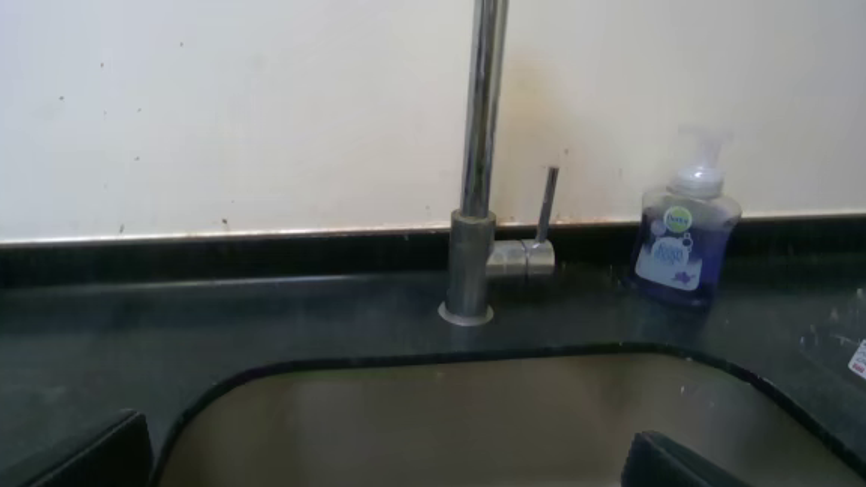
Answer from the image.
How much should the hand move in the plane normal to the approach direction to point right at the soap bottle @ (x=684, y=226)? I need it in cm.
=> 26.4 to the right, 9.5 down
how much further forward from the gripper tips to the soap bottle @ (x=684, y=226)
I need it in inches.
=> 13.7
